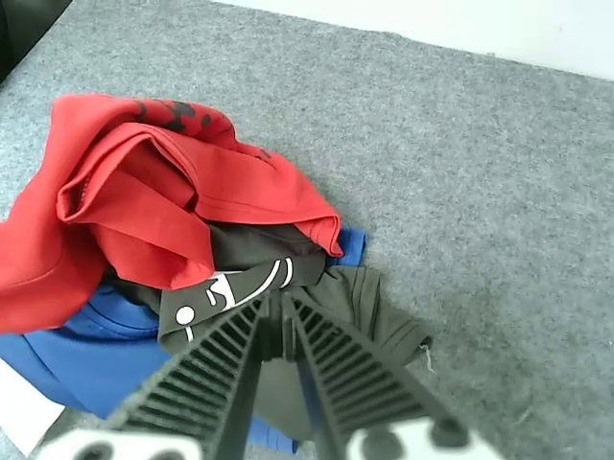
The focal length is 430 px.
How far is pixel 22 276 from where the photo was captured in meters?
0.20

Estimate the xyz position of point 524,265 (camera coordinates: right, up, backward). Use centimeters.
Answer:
(18.1, -2.9, -36.0)

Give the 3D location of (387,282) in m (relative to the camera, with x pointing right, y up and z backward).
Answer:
(0.067, -0.042, -0.356)

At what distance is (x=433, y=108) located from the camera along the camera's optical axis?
432 millimetres

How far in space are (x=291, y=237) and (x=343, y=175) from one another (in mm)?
115

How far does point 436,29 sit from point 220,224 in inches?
13.17

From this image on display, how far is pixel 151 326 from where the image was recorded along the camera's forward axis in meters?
0.27

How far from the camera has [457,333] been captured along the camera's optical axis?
0.34 meters

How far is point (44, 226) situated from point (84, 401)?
122 millimetres

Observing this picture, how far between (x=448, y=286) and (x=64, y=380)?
27.9 centimetres

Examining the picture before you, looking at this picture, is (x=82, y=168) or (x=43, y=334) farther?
(x=43, y=334)

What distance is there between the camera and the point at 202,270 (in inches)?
10.35

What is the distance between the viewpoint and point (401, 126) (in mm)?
424

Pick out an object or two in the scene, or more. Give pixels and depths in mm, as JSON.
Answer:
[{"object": "olive shirt", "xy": [369, 307], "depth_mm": 321}, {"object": "red shirt", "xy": [143, 192], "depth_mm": 220}, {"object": "blue shirt", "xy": [67, 350], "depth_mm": 254}, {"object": "black shirt", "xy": [254, 247], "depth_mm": 286}]

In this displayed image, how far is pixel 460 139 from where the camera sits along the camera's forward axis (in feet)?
1.36

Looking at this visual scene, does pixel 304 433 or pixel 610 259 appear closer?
pixel 304 433

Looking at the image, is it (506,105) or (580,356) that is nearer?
(580,356)

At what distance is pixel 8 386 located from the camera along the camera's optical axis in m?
0.28
